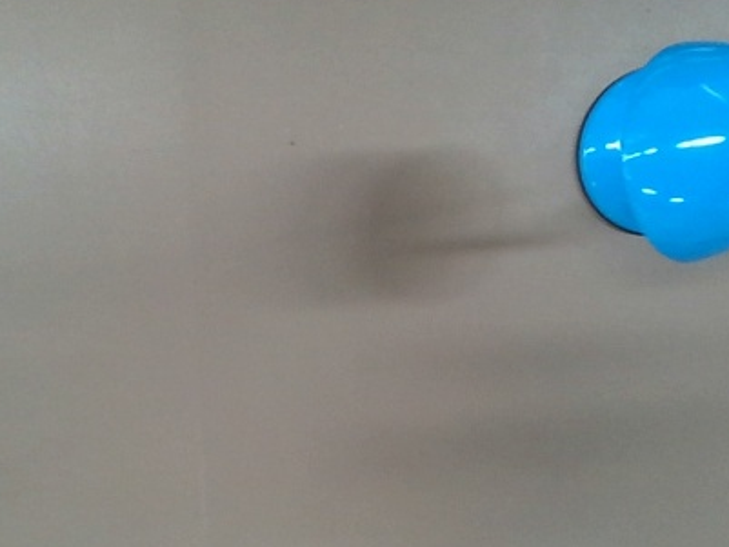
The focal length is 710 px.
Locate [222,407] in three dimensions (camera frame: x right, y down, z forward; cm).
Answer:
(-12.4, 11.7, 59.8)

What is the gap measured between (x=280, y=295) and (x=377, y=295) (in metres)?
0.083

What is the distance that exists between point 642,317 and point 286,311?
317 mm

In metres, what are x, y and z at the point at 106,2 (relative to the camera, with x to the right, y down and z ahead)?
(-0.203, -0.213, 0.550)

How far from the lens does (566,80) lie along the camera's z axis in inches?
24.20

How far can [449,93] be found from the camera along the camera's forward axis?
23.65 inches

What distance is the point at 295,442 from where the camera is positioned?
61.1 cm

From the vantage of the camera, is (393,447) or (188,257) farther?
(393,447)

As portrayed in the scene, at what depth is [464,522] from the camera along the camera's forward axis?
2.115 feet

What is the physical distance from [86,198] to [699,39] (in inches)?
20.71

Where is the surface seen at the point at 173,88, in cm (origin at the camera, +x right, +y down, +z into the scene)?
(-15.4, -14.9, 56.4)

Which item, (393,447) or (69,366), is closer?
(69,366)

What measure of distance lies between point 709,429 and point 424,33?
1.449 ft

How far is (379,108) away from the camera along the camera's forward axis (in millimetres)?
593

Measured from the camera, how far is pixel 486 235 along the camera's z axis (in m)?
0.619

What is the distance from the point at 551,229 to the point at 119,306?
0.375 m

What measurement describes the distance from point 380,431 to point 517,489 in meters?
0.141

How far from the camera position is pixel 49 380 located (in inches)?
22.52

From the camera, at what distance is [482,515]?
2.121 feet

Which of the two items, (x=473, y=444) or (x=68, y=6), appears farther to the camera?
(x=473, y=444)

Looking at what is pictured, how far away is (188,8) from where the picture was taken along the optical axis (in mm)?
560
